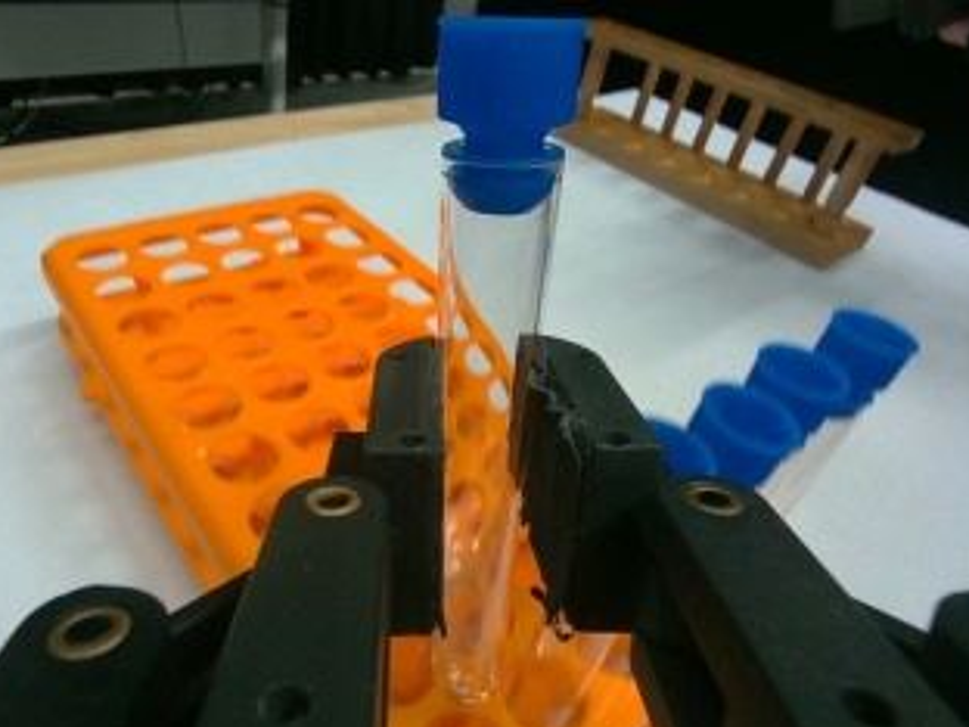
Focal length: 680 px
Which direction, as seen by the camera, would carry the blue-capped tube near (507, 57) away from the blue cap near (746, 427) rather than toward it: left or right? left
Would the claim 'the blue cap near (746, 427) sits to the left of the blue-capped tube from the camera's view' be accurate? no
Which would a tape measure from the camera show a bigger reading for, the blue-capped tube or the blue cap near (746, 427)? the blue cap
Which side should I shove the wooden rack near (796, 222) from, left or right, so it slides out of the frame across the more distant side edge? right
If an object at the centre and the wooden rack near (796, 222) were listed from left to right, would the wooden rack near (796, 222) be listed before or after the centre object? after
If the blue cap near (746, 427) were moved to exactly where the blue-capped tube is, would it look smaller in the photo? no
